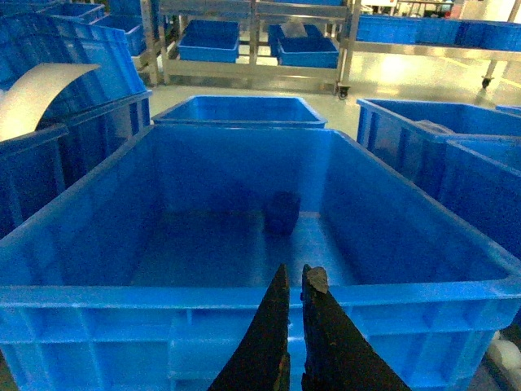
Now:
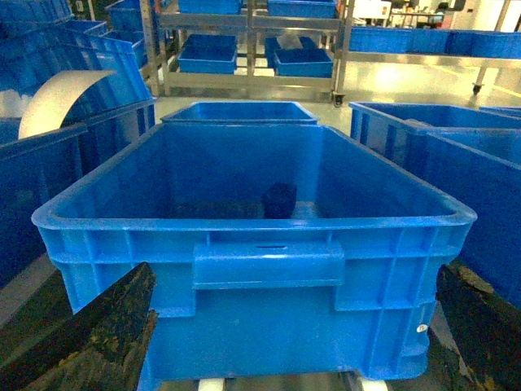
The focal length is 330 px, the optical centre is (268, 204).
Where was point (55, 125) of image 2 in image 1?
[30, 127]
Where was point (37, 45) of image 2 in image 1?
[12, 34]
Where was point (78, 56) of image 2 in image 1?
[60, 46]
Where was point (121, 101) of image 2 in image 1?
[111, 95]
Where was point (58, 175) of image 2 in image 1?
[33, 184]
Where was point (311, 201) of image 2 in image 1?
[316, 211]
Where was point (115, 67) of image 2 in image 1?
[104, 57]
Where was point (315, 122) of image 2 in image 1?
[322, 125]
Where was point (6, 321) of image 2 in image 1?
out of view
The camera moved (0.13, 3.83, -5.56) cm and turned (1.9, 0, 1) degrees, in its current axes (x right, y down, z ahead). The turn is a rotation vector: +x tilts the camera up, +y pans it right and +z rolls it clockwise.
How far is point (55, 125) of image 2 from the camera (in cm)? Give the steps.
Same point in image 1: (30, 127)
Lens distortion: small
Without the rotation = (30, 127) rotated by (-1.9, 0, -1) degrees = (30, 143)
Disparity in x = 30 − 55 = -25 px
Pixels from centre = 30 − 268 = -238 px
Depth = (focal length × move right − pixels from centre × move ahead) ÷ disparity = (330 × 0.13 − (-238) × (-5.56)) ÷ (-25) = (42.9 − 1323.28) ÷ (-25) = -1280.38 ÷ (-25) = 51.2 cm
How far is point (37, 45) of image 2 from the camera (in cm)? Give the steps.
Same point in image 1: (12, 34)
Lens distortion: small
Without the rotation = (12, 34) rotated by (-1.9, 0, -1) degrees = (13, 52)
Disparity in x = 13 − 37 = -24 px
Pixels from centre = 13 − 268 = -255 px
Depth = (focal length × move right − pixels from centre × move ahead) ÷ disparity = (330 × 0.13 − (-255) × (-5.56)) ÷ (-24) = (42.9 − 1417.8) ÷ (-24) = -1374.9 ÷ (-24) = 57.3 cm
